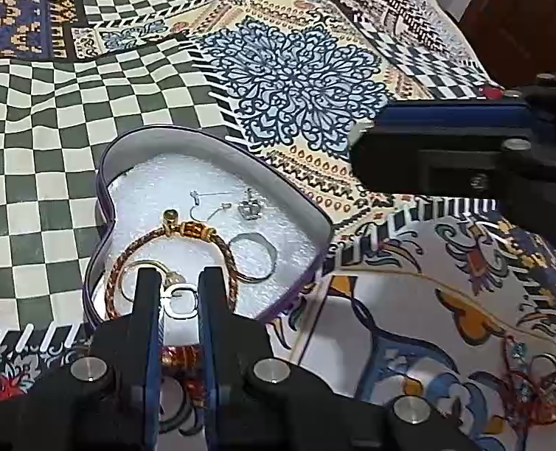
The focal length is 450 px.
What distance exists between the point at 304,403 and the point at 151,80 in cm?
22.6

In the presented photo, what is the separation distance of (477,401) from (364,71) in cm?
22.3

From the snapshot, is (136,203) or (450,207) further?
(450,207)

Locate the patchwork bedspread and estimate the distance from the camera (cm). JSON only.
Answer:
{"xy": [6, 151], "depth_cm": 18.7}

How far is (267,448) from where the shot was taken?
74 millimetres

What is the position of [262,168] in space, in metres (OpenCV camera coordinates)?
(-0.007, -0.025, 0.196)

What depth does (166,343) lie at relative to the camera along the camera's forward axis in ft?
0.49

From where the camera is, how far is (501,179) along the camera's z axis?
100 millimetres

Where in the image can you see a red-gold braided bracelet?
[220,236]

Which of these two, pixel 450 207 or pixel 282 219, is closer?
pixel 282 219

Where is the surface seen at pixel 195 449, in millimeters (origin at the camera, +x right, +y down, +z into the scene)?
(-27, 85, 154)

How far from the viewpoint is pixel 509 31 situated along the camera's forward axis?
1.76 m

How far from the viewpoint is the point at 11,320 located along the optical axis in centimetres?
15.8

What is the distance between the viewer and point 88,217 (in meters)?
0.19

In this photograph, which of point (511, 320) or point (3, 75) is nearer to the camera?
point (511, 320)

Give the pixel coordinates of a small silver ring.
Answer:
(181, 300)

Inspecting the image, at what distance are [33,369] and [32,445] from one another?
0.11 metres

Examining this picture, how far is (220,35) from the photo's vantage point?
0.29 meters

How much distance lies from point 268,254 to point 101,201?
71 millimetres

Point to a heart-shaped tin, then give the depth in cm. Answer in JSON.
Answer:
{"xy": [109, 166], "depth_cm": 17.9}

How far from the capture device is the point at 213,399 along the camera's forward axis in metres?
0.08
